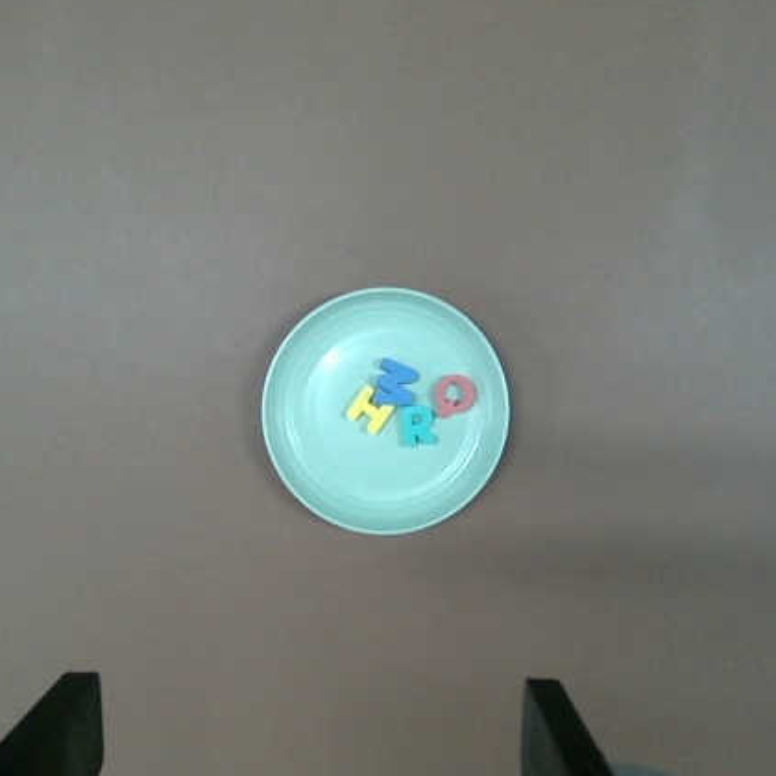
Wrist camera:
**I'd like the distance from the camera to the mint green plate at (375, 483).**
60.7 centimetres or so.

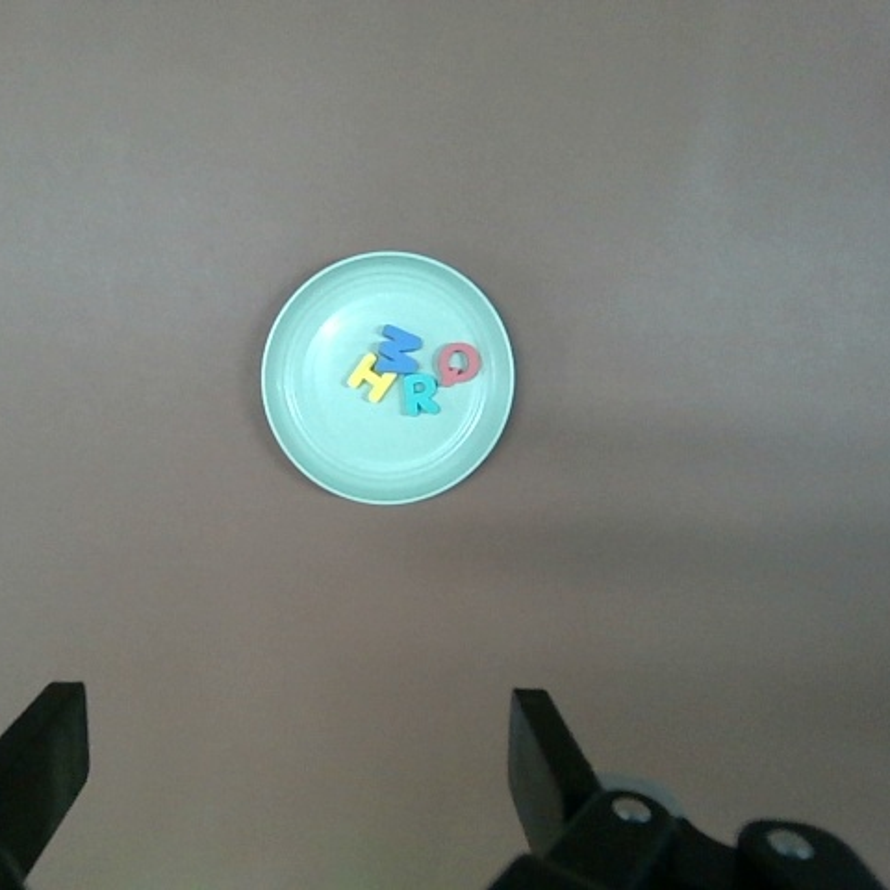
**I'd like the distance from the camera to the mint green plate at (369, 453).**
60.0 centimetres or so.

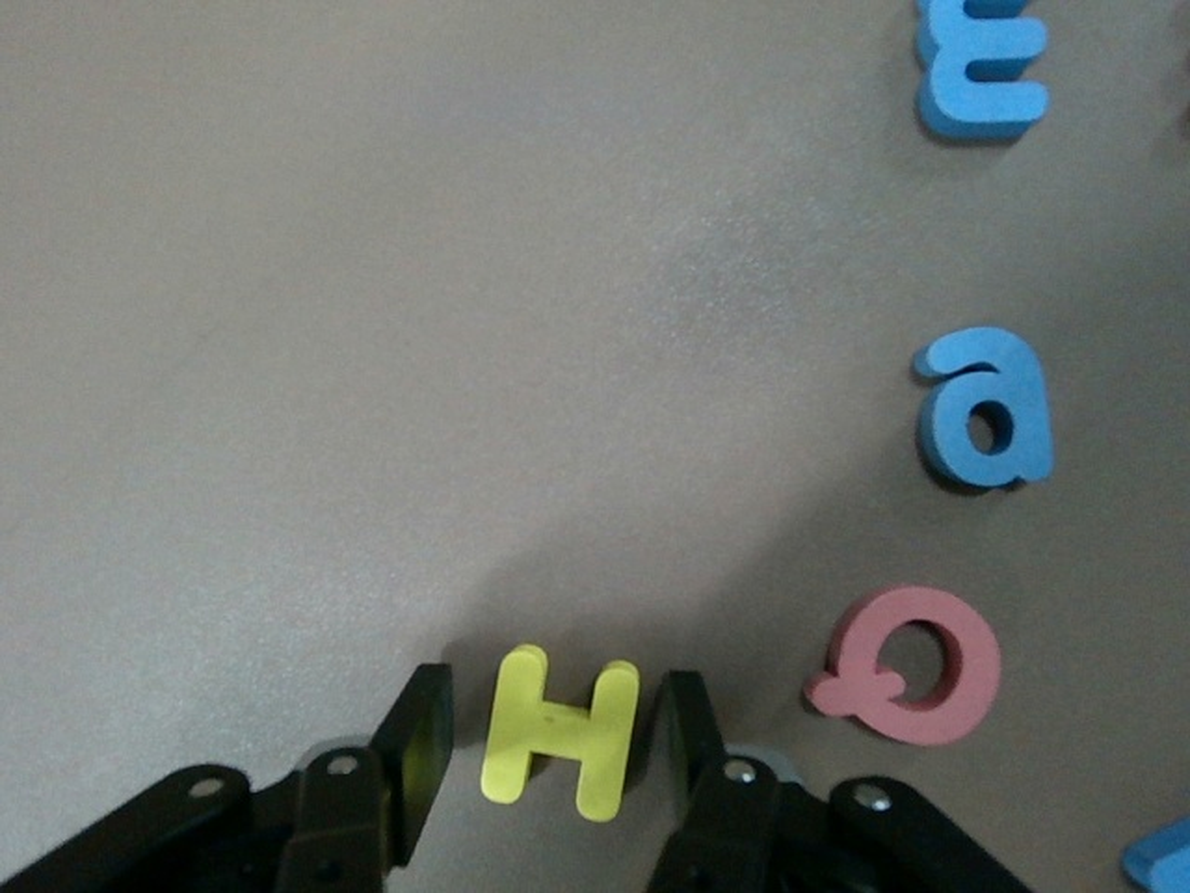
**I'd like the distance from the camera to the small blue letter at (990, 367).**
15.1 centimetres or so.

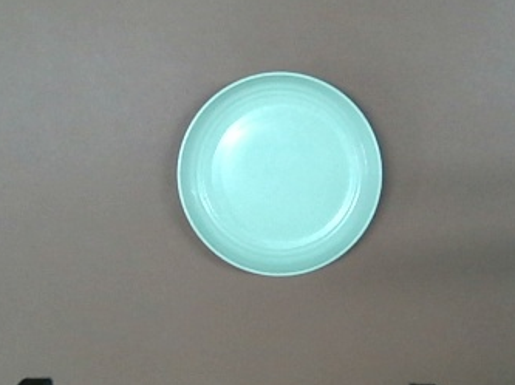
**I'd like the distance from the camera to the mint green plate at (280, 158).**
60.6 centimetres or so.

